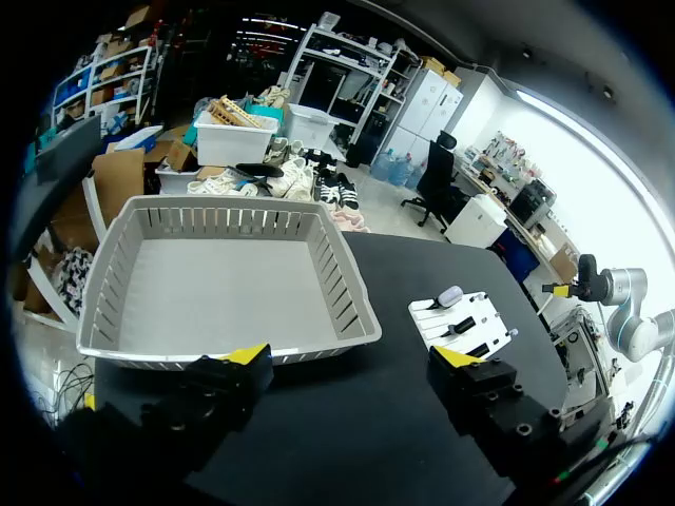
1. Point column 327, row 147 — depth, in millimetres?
1458 mm.
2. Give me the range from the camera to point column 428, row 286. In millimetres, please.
461 mm.
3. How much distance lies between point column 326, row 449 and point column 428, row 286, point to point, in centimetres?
37 cm.
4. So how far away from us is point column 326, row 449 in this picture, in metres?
0.19 m.
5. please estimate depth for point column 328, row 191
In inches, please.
37 in.
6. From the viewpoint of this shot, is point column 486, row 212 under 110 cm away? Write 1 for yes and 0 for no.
0
